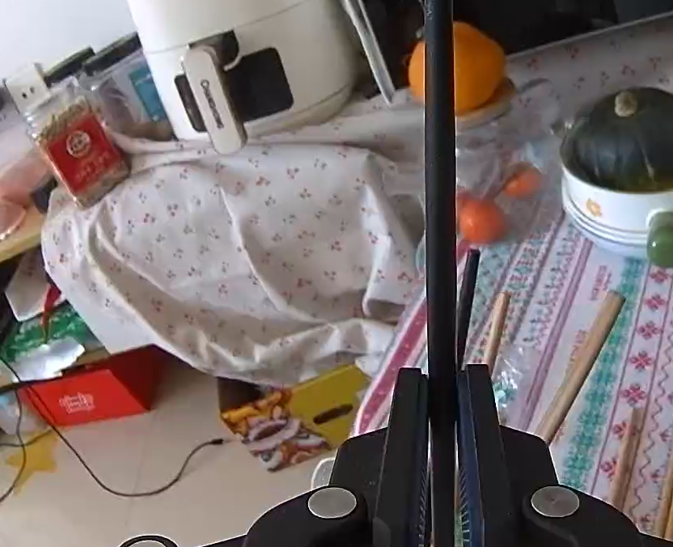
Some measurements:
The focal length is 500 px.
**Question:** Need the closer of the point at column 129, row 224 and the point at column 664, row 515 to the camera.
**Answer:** The point at column 664, row 515 sits closer.

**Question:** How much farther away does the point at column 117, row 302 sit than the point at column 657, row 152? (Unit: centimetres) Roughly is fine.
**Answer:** Roughly 33 cm.

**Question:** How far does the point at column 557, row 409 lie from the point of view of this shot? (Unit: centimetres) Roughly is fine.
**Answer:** 37 cm, roughly.

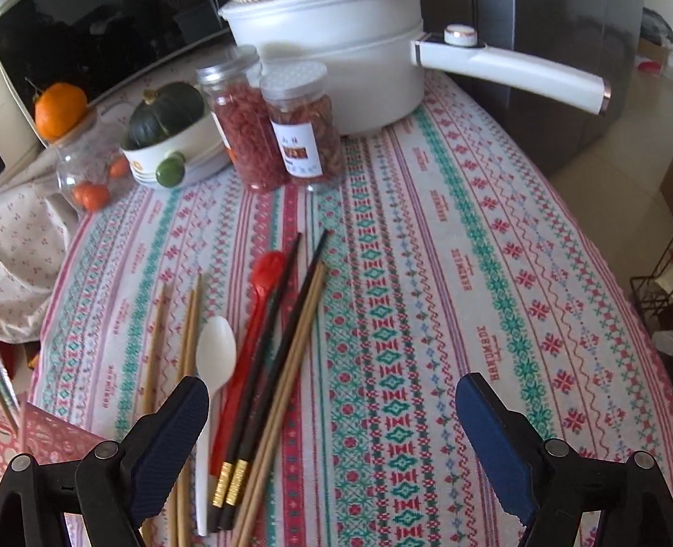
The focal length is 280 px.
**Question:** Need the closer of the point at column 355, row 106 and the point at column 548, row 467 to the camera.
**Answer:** The point at column 548, row 467 sits closer.

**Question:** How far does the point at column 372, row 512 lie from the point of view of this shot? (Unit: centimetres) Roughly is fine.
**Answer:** 16 cm, roughly.

